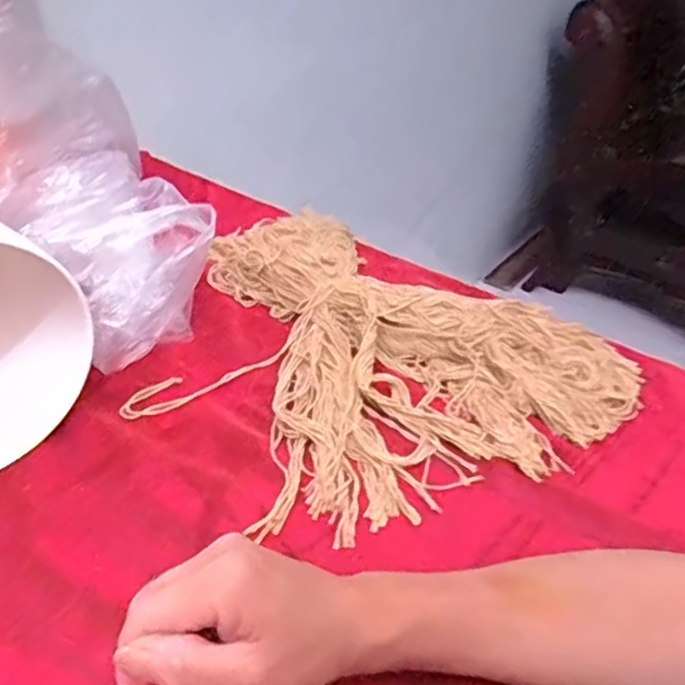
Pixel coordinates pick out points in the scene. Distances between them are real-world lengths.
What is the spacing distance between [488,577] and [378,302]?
0.903 feet

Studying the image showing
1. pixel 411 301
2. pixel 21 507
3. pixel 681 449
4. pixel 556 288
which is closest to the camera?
pixel 21 507

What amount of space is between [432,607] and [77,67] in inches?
23.61

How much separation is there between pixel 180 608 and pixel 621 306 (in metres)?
2.124

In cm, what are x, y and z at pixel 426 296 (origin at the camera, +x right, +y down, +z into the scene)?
(7.1, -3.9, 57.1)

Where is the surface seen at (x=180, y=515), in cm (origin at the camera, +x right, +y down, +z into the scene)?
(-10.1, 10.8, 42.1)

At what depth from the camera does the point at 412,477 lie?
460 mm

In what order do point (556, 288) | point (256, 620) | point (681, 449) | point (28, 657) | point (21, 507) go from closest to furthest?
point (256, 620) → point (28, 657) → point (21, 507) → point (681, 449) → point (556, 288)

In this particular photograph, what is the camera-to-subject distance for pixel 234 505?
16.94 inches

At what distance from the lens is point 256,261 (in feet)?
2.064

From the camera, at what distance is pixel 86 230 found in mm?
518

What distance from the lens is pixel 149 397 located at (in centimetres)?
50.6

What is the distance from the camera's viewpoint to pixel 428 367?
556mm

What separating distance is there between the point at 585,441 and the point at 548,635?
0.207m

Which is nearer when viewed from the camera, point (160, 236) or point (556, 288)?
point (160, 236)

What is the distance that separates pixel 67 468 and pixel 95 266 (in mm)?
169

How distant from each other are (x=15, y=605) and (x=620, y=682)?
1.024 feet

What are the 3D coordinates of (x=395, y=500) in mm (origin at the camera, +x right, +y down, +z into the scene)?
(35, 103, 440)

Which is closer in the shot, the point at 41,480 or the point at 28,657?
the point at 28,657

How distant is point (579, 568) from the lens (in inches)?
13.97

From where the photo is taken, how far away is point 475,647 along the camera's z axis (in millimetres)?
319

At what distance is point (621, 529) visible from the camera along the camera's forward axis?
0.439 meters

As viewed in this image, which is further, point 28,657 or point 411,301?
point 411,301
